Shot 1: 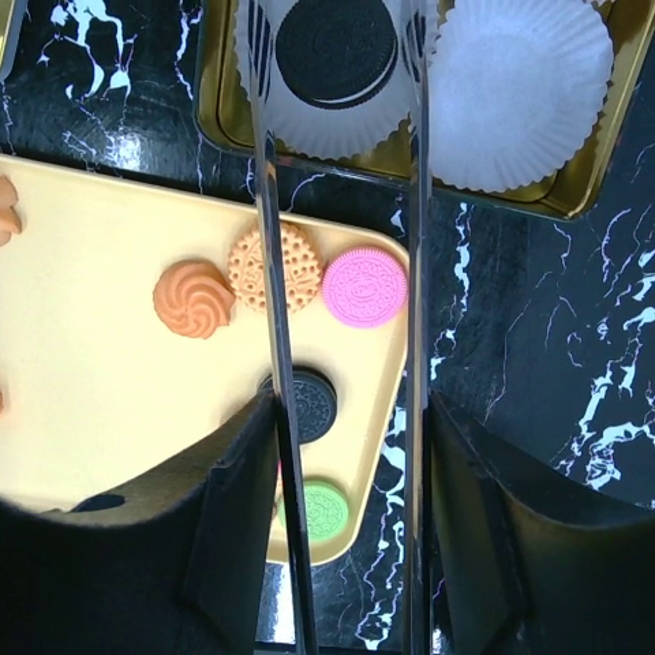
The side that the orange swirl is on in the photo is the left.
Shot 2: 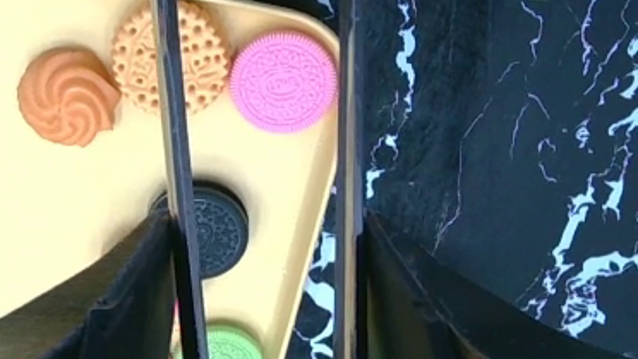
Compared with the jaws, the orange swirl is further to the left in the image.
